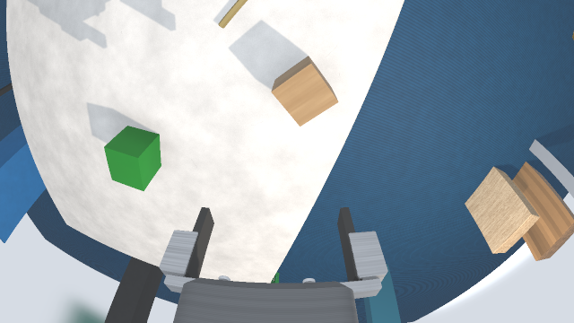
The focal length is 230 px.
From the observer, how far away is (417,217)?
62.12 inches

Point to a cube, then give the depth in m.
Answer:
(304, 91), 0.179 m

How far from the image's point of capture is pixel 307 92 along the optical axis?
17.9 centimetres

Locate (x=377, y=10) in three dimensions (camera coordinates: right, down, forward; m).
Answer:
(0.083, -0.139, 0.166)

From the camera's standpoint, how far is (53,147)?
0.887 feet

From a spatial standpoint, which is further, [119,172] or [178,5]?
[119,172]

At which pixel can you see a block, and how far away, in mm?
(134, 157), 209 mm

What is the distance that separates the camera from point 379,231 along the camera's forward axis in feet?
5.507

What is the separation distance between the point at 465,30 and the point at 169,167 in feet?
4.496

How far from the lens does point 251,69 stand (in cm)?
20.7

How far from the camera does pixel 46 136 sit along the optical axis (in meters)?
0.256

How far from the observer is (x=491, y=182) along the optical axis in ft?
4.074

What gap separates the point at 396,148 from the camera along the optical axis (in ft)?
4.000

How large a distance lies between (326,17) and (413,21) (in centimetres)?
99.1

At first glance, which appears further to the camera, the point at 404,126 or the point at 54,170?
the point at 404,126

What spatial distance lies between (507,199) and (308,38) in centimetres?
182.9

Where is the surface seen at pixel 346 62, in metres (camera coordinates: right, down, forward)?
(0.057, -0.095, 0.199)

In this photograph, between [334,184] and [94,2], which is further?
[334,184]

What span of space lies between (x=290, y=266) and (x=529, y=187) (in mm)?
2362
